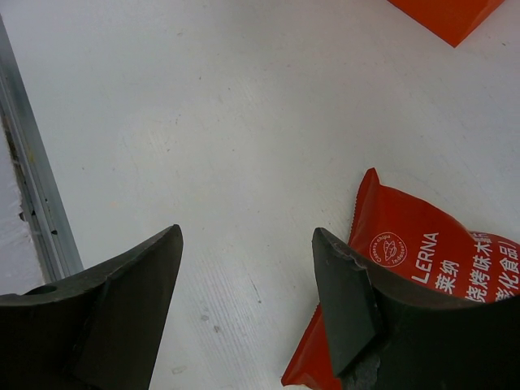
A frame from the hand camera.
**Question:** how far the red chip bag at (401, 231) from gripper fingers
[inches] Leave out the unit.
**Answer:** 5.4

